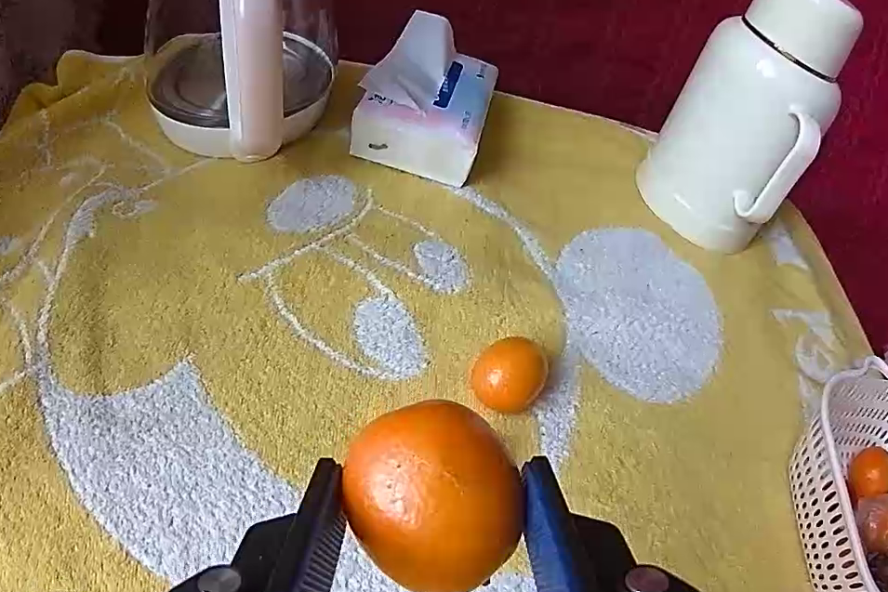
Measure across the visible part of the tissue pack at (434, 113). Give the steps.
Physical size ≈ 8.7 cm
Edge pixels: (366, 92), (482, 128)
Size in the image = √((482 − 366)² + (128 − 92)²) = 121 px
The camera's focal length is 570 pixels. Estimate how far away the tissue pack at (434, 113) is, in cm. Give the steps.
Depth = focal length × physical size ÷ size in the image = 570 × 8.7 ÷ 121 = 41.0 cm
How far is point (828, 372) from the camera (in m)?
0.39
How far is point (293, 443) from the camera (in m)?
0.28
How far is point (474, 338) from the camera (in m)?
0.34
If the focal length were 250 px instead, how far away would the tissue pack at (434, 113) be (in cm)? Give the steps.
Depth = focal length × physical size ÷ size in the image = 250 × 8.7 ÷ 121 = 18.0 cm
